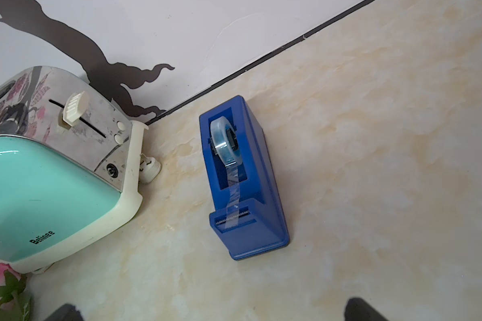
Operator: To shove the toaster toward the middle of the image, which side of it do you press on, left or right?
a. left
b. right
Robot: a
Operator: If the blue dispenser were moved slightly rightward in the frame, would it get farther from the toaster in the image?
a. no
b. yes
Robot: b
